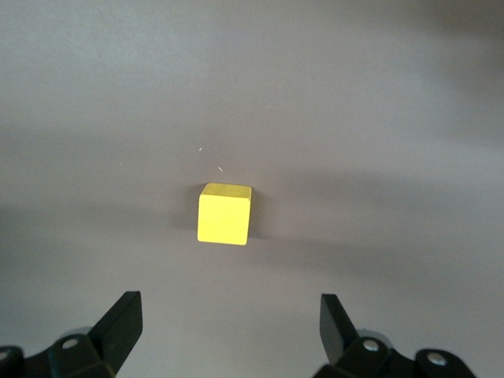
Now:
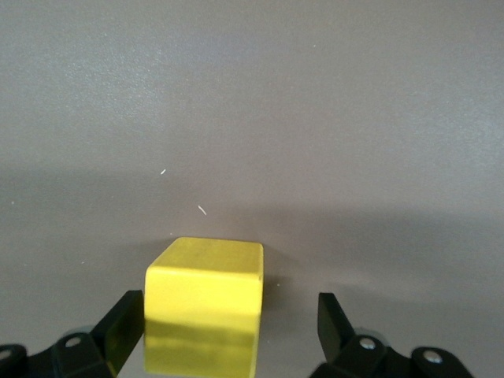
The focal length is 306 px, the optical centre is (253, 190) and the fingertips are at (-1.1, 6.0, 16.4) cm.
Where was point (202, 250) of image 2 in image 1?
[222, 188]
